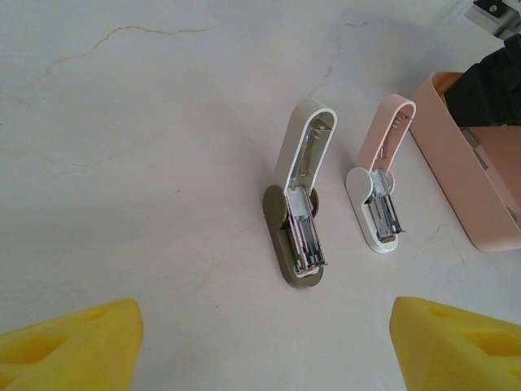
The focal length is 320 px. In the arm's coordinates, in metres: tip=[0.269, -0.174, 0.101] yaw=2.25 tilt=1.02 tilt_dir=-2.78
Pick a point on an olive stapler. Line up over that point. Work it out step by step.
Olive stapler: pixel (299, 220)
Where the gripper would land: (191, 336)
Offset right in the picture ≈ 0.056 m
Offset up in the picture ≈ 0.066 m
Picture right, in the arm's axes = (cos(yaw), sin(yaw)) = (cos(2.25), sin(2.25)) = (-0.628, 0.778)
Picture up, in the arm's axes = (-sin(yaw), cos(yaw)) = (-0.778, -0.628)
Move = offset right * picture right + offset up * picture up = 0.056 * (-0.628, 0.778) + 0.066 * (-0.778, -0.628) = (-0.087, 0.002) m
New position = tip + move = (0.269, -0.174) + (-0.087, 0.002) = (0.182, -0.172) m
Distance to move = sqrt((-0.087)^2 + 0.002^2) = 0.087 m
Lined up to begin with (within 0.02 m)? 0.087 >= 0.02, so no
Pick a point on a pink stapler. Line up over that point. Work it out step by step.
Pink stapler: pixel (378, 191)
Where the gripper would land: (191, 336)
Offset right in the picture ≈ 0.127 m
Offset up in the picture ≈ 0.102 m
Picture right, in the arm's axes = (cos(yaw), sin(yaw)) = (cos(2.25), sin(2.25)) = (-0.628, 0.778)
Picture up, in the arm's axes = (-sin(yaw), cos(yaw)) = (-0.778, -0.628)
Move = offset right * picture right + offset up * picture up = 0.127 * (-0.628, 0.778) + 0.102 * (-0.778, -0.628) = (-0.159, 0.035) m
New position = tip + move = (0.269, -0.174) + (-0.159, 0.035) = (0.110, -0.139) m
Distance to move = sqrt((-0.159)^2 + 0.035^2) = 0.163 m
Lined up to begin with (within 0.02 m)? 0.163 >= 0.02, so no
